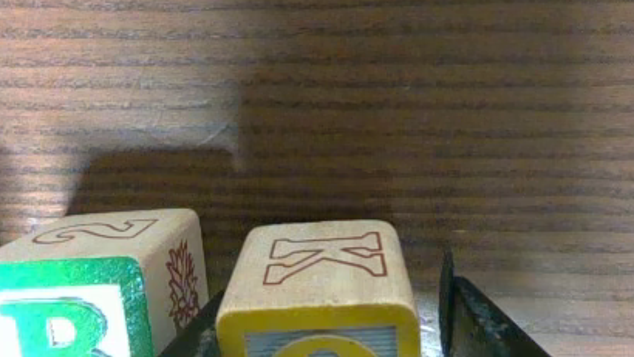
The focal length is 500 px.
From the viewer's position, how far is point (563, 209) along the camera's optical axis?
10.2cm

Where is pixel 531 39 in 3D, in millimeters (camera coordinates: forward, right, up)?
(96, 43, 28)

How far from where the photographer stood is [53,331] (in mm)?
80

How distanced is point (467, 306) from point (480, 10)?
5.6 cm

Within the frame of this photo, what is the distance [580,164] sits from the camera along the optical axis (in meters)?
0.100

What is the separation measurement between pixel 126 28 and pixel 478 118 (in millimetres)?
74

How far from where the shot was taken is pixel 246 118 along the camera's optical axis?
0.337 ft

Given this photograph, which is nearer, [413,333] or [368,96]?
[413,333]

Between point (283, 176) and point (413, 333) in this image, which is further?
point (283, 176)

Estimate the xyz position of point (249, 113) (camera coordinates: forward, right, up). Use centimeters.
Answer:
(10.3, -1.4, 1.3)

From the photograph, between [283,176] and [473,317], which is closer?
[473,317]

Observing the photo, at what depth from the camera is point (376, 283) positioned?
0.077m

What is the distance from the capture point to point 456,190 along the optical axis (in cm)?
10.2

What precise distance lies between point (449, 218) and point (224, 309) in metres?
0.051

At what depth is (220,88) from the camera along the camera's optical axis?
0.102 metres

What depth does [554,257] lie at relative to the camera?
0.104 metres

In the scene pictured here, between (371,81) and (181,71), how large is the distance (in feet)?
0.127

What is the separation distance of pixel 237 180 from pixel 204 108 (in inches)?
0.63

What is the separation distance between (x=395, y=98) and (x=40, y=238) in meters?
0.071

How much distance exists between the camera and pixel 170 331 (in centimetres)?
8.7

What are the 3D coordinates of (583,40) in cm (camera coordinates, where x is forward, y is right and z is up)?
(9.6, 5.3, 2.7)
